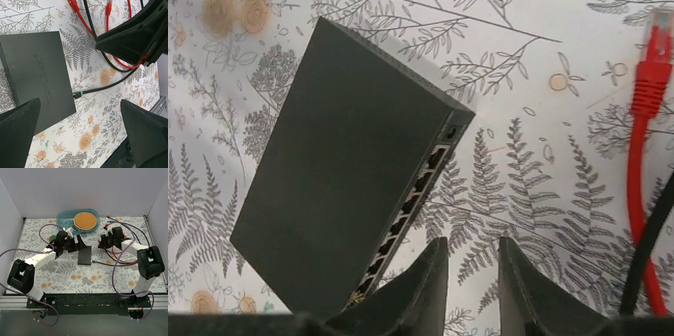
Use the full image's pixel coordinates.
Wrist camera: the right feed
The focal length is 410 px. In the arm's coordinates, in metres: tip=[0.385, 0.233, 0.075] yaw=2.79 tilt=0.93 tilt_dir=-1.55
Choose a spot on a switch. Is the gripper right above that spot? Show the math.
Switch: pixel (341, 174)
Spot straight below the gripper: (527, 229)
Offset right in the image ≈ -0.097 m
Offset up in the image ≈ 0.027 m
Image right, in the arm's axes = (cos(yaw), sin(yaw)) = (cos(2.79), sin(2.79)) = (-0.939, 0.344)
Image up, in the arm's axes = (-sin(yaw), cos(yaw)) = (-0.344, -0.939)
Move = offset right * image right + offset up * image up = -0.097 * (-0.939, 0.344) + 0.027 * (-0.344, -0.939) = (0.082, -0.059) m
Goal = tip + move = (0.385, 0.233) + (0.082, -0.059) = (0.467, 0.174) m
Distance to move = sqrt(0.082^2 + (-0.059)^2) = 0.101 m
Lined up (within 0.02 m)? 0.101 >= 0.02, so no
